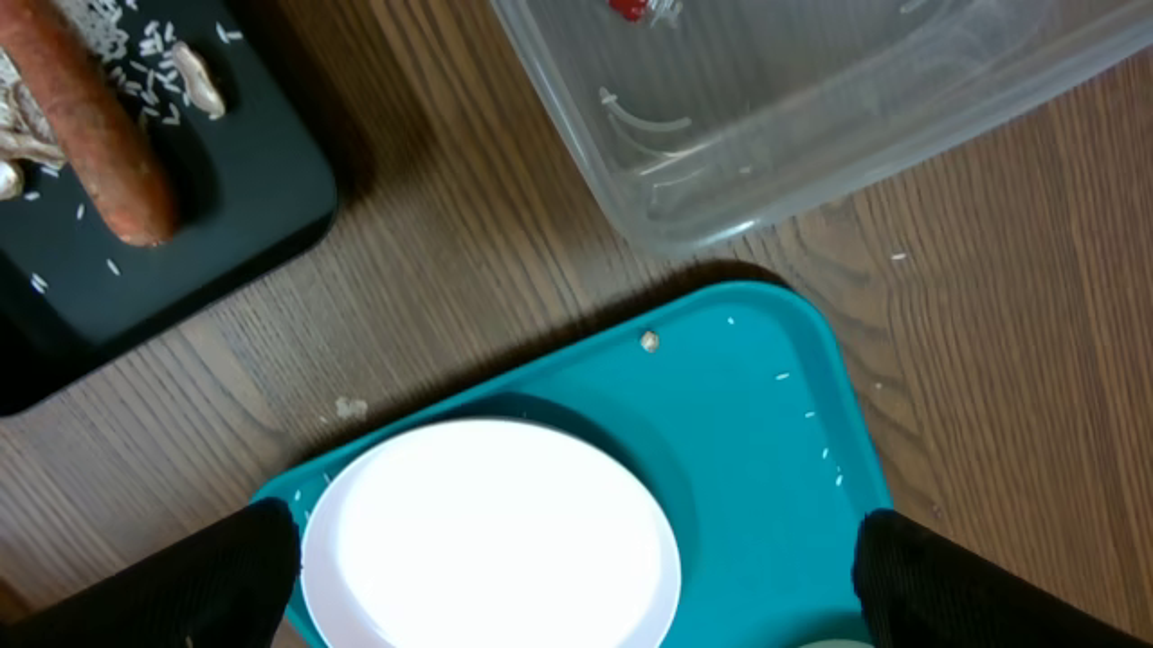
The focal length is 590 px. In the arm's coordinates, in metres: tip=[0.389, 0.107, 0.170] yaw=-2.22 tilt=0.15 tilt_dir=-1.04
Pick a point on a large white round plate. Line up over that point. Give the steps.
Large white round plate: pixel (490, 540)
Going straight down, the gripper lands at: (555, 277)
Error right in the image ≈ -0.034 m
Error up in the image ≈ -0.137 m
Image right, in the arm's axes = (cos(yaw), sin(yaw)) = (cos(-2.22), sin(-2.22)) = (-0.605, -0.797)
Image up, in the arm's axes = (-sin(yaw), cos(yaw)) = (0.797, -0.605)
Move = error right * image right + error up * image up = -0.034 * (-0.605, -0.797) + (-0.137) * (0.797, -0.605) = (-0.089, 0.110) m
Goal = tip + move = (0.389, 0.107) + (-0.089, 0.110) = (0.300, 0.217) m
Length of the move = sqrt((-0.089)^2 + 0.110^2) = 0.141 m
Lined up already (within 0.02 m)? 0.141 >= 0.02, so no
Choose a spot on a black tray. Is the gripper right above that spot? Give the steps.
Black tray: pixel (245, 162)
Going straight down, the gripper lands at: (555, 277)
Error right in the image ≈ -0.127 m
Error up in the image ≈ 0.049 m
Image right, in the arm's axes = (cos(yaw), sin(yaw)) = (cos(-2.22), sin(-2.22)) = (-0.605, -0.797)
Image up, in the arm's axes = (-sin(yaw), cos(yaw)) = (0.797, -0.605)
Move = error right * image right + error up * image up = -0.127 * (-0.605, -0.797) + 0.049 * (0.797, -0.605) = (0.116, 0.072) m
Goal = tip + move = (0.389, 0.107) + (0.116, 0.072) = (0.505, 0.179) m
Length of the move = sqrt(0.116^2 + 0.072^2) = 0.137 m
Lined up (within 0.02 m)? 0.137 >= 0.02, so no
